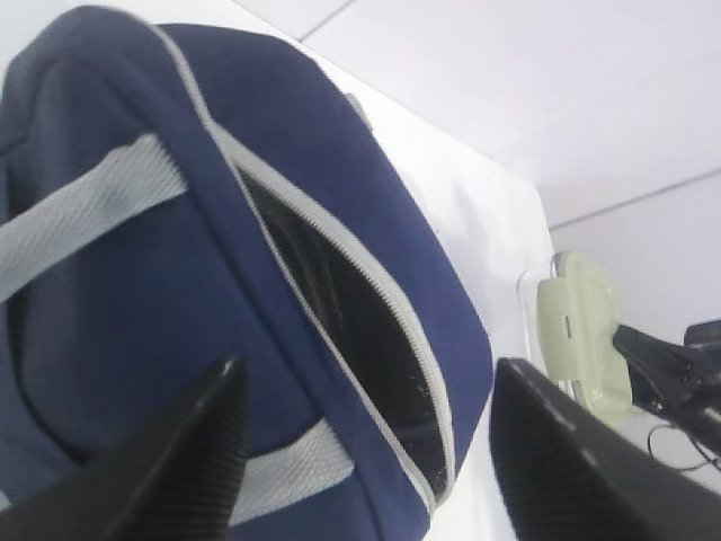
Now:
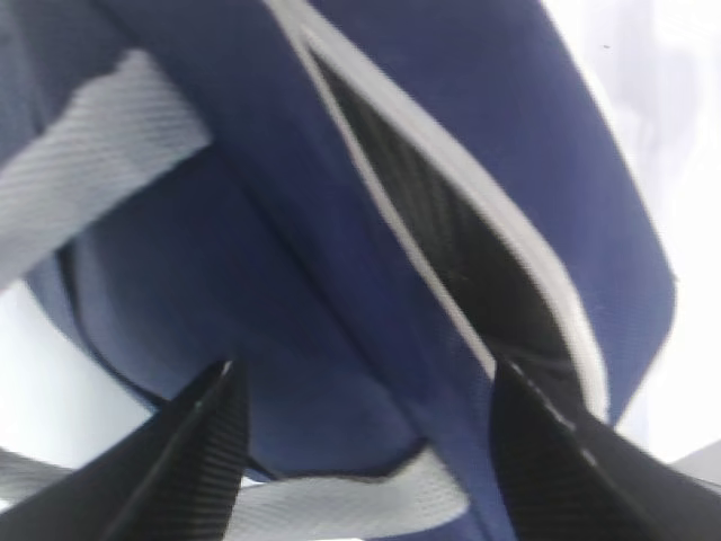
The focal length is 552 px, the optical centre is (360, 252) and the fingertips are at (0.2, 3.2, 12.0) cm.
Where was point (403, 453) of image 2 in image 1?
[303, 427]
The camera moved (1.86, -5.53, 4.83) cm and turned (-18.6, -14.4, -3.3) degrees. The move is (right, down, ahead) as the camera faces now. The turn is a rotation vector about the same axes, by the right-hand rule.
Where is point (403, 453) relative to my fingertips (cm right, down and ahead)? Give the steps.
Match in image 1: (303, 427)
Lens distortion: small
Without the rotation = (303, 427) rotated by (18.6, 14.4, 3.3) degrees = (439, 242)
Parallax in y = 242 - 453 = -211 px
Pixels from centre = 242 - 252 = -10 px
Depth = (focal length * move down - pixels from centre * move ahead) / parallax = (552 * (-5.53) - (-10) * 4.83) / (-211) = (-3052.56 - (-48.3)) / (-211) = -3004.26 / (-211) = 14.2 cm
Right of the camera = (x - centre x) * depth / focal length = (403 - 360) * 14.2 / 552 = 1.1 cm
Down from the camera = (y - centre y) * depth / focal length = (453 - 252) * 14.2 / 552 = 5.2 cm
Offset = (right, down, depth) - fingertips = (1.1, 5.2, 14.2) - (0.2, 3.2, 12.0) = (0.9, 2.0, 2.2) cm
Between the fingers? no
